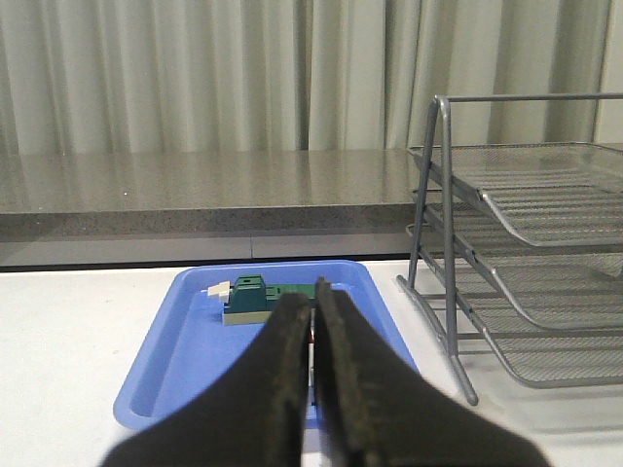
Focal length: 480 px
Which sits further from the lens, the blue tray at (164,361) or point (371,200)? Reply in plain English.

point (371,200)

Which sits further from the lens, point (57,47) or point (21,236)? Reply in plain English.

point (57,47)

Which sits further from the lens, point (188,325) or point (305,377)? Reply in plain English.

point (188,325)

